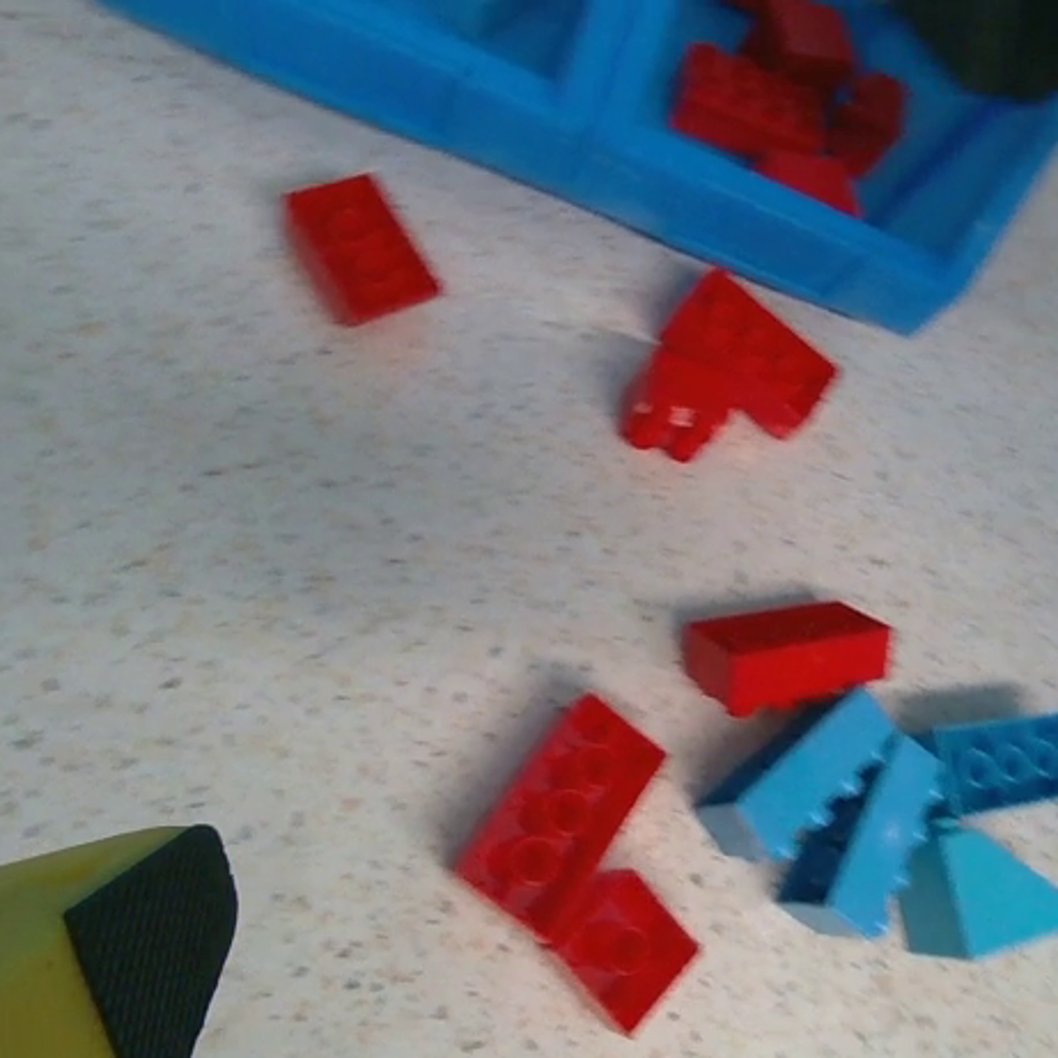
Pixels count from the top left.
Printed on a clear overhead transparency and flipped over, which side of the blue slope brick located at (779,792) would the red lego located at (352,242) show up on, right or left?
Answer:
Right
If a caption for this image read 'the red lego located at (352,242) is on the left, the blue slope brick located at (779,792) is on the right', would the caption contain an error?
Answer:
No
